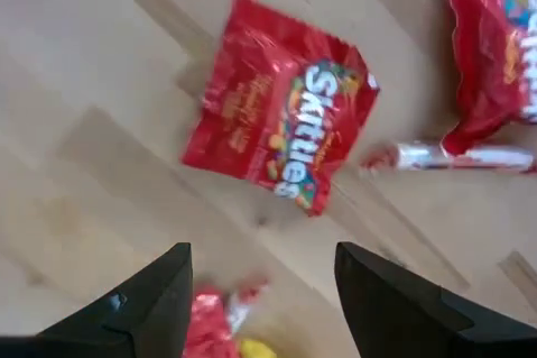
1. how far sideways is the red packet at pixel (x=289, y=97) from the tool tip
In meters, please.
right: 0.011 m
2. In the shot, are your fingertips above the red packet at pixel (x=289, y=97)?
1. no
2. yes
1
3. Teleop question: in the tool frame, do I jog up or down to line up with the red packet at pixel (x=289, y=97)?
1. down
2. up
2
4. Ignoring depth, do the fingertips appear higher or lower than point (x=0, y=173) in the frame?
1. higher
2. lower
2
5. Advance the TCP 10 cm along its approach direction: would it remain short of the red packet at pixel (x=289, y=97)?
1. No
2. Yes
1
